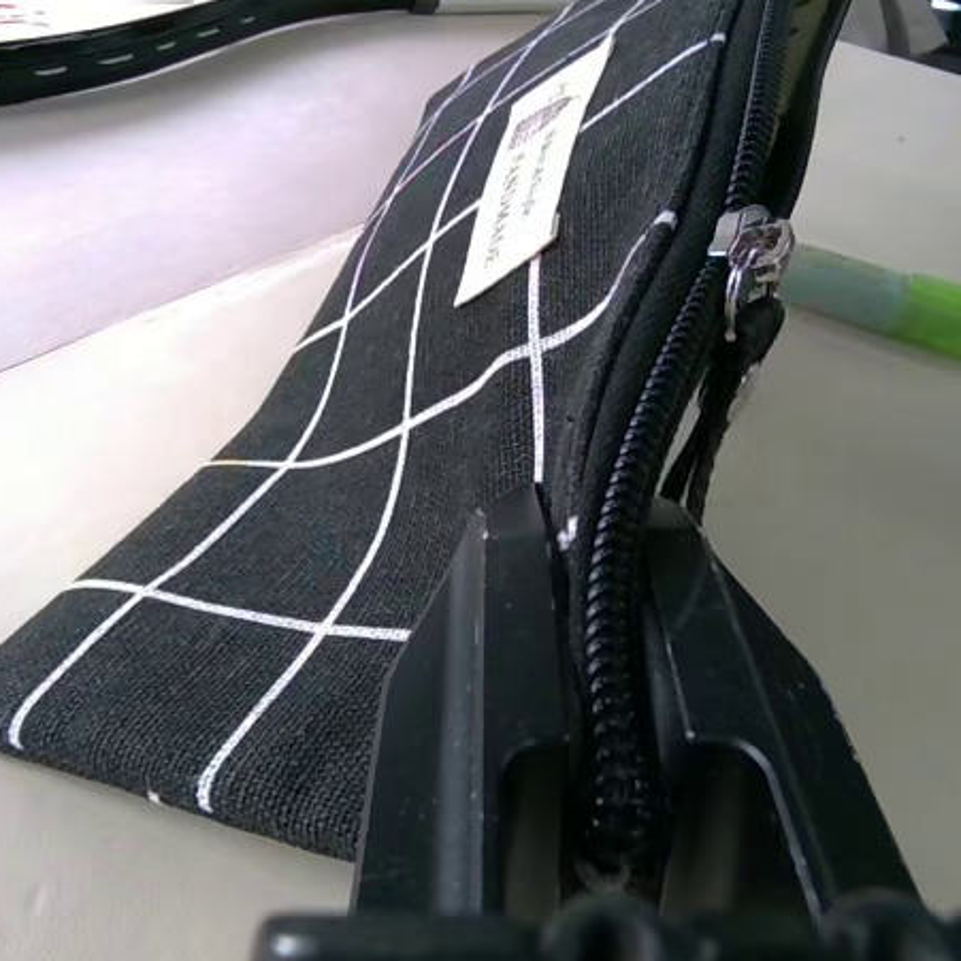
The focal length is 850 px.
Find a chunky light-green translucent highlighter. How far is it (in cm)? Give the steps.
Location: (896, 305)
Endpoints: (890, 338), (905, 274)
Apparent size = sqrt((905 - 890)**2 + (338 - 274)**2) = 66 px
Physical size ~ 2.0 cm
Depth = focal length * physical size / apparent size = 850 * 2.0 / 66 = 25.8 cm
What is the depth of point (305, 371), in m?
0.183
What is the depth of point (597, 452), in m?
0.078
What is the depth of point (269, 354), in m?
0.196
